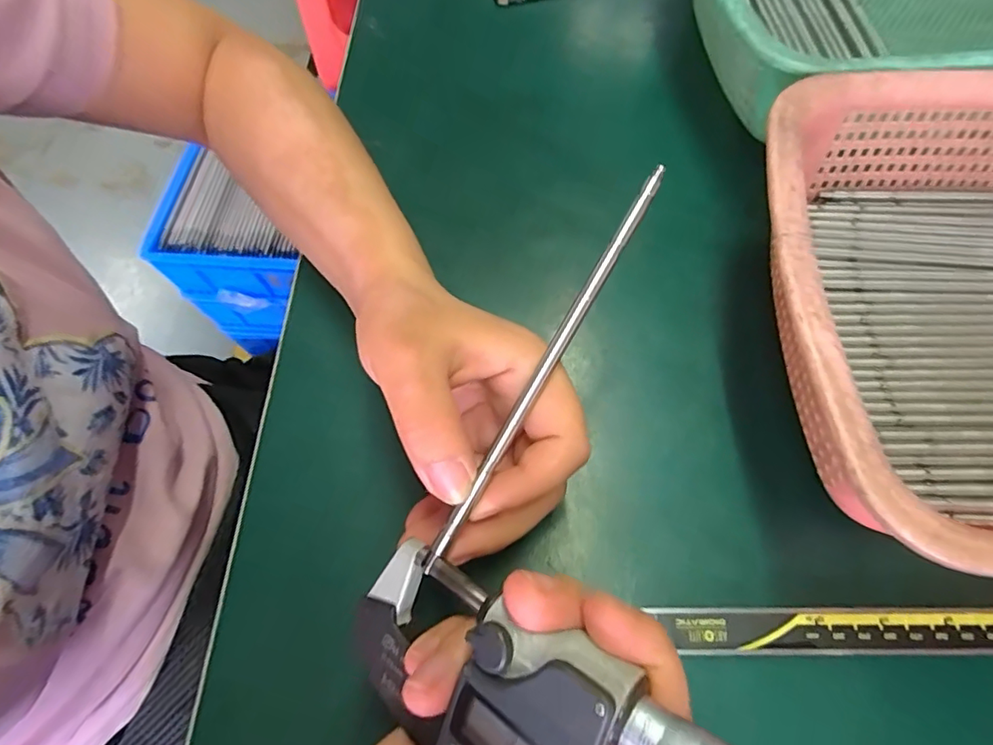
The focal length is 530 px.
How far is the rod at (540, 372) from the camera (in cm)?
18.3
